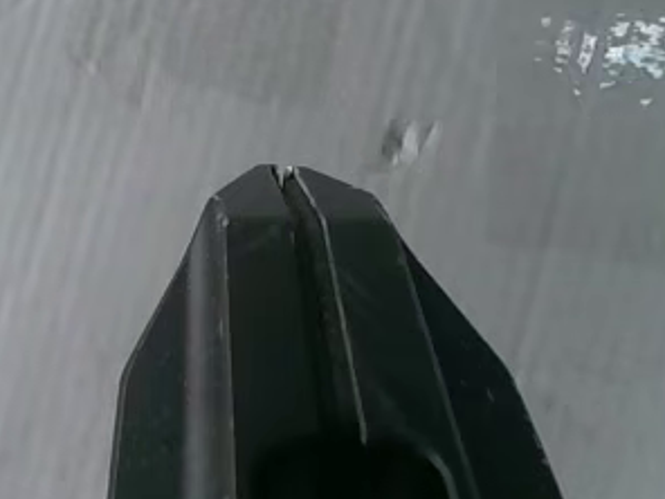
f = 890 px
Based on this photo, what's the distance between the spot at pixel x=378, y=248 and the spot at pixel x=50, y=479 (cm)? Best guess: 9.0 centimetres.
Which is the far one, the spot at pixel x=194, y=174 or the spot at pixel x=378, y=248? The spot at pixel x=194, y=174 is more distant.
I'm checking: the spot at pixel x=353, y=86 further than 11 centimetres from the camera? Yep.
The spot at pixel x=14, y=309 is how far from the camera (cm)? 14.0 centimetres from the camera.
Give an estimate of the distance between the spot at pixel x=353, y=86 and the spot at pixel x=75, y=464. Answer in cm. The distance is about 7.4 centimetres.
